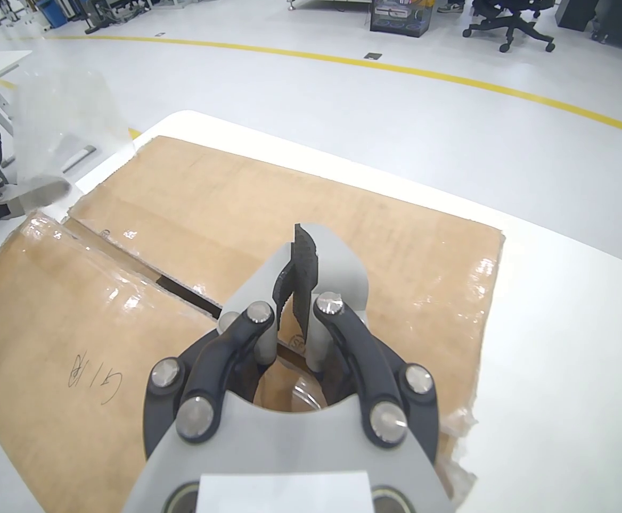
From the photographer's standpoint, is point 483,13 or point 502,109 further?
point 483,13

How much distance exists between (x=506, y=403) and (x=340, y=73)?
2.15m

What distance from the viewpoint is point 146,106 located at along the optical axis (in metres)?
1.78

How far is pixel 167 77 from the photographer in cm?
200.6

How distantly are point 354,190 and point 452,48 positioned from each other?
101.79 inches

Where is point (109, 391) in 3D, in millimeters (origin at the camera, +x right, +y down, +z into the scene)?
(-107, 72, 127)

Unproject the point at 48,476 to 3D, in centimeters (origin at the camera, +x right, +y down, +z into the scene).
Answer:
(-13.1, 11.2, 10.9)

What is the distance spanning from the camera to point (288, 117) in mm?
1554

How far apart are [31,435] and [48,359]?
41mm

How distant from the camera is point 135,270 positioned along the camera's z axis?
0.17 meters

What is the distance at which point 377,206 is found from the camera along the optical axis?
17.3 centimetres

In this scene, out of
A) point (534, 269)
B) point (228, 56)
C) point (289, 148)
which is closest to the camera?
point (534, 269)

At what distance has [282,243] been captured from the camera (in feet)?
0.54

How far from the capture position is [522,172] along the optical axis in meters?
1.20

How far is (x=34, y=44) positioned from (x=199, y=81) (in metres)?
4.25

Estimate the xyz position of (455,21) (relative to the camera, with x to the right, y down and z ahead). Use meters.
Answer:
(1.358, -2.190, 2.172)

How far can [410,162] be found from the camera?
1283 millimetres

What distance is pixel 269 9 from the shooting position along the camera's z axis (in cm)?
268.9

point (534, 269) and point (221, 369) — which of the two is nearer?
point (221, 369)

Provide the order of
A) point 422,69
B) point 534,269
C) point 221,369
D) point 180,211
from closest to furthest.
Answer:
point 221,369 → point 180,211 → point 534,269 → point 422,69

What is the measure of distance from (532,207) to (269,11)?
132.56 inches

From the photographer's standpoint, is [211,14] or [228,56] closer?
[228,56]

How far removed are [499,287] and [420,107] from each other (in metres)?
1.59
